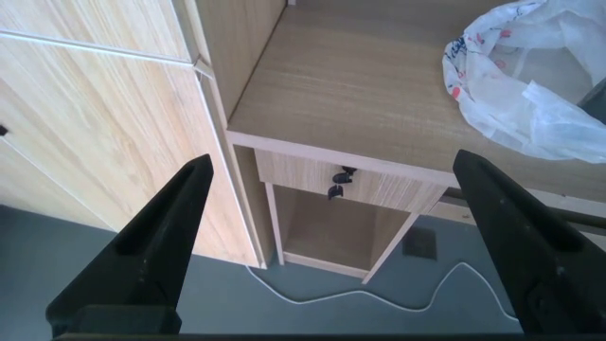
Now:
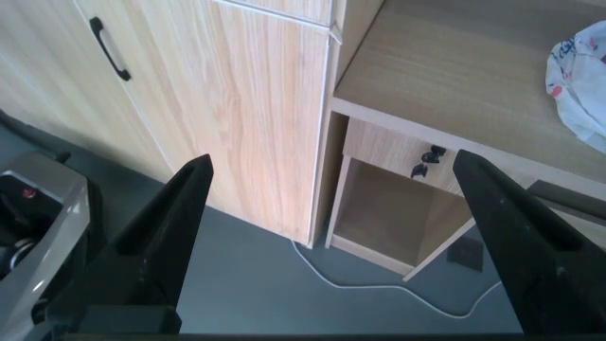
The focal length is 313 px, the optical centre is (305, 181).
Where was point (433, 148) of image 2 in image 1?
[344, 168]
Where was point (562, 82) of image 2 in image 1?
[459, 82]
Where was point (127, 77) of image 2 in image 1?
[4, 131]
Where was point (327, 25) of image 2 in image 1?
[189, 61]
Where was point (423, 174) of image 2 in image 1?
[341, 194]
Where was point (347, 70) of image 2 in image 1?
[242, 96]
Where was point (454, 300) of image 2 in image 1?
[415, 294]
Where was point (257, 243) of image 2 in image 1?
[209, 273]
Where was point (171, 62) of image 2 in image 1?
[44, 112]
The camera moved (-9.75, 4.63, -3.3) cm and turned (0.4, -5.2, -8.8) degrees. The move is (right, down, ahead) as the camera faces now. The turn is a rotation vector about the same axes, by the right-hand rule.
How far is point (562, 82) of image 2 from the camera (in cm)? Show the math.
Same point in image 1: (459, 82)
Lens distortion: small
Corrected for the turn = (459, 82) rotated by (-0.4, 5.2, 8.8) degrees = (510, 107)
Shift in x = 510 - 562 = -52 px
Pixels from centre = 510 - 305 = 205 px
Depth = (focal length * move right - pixels from centre * move ahead) / shift = (313 * (-9.75) - 205 * (-3.3)) / (-52) = (-3051.75 - (-676.5)) / (-52) = -2375.25 / (-52) = 45.7 cm
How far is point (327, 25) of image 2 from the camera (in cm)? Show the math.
Same point in image 1: (189, 61)
Lens distortion: small
Corrected for the turn = (189, 61) rotated by (-0.4, 5.2, 8.8) degrees = (239, 53)
Shift in x = 239 - 327 = -88 px
Pixels from centre = 239 - 305 = -66 px
Depth = (focal length * move right - pixels from centre * move ahead) / shift = (313 * (-9.75) - (-66) * (-3.3)) / (-88) = (-3051.75 - 217.8) / (-88) = -3269.55 / (-88) = 37.2 cm
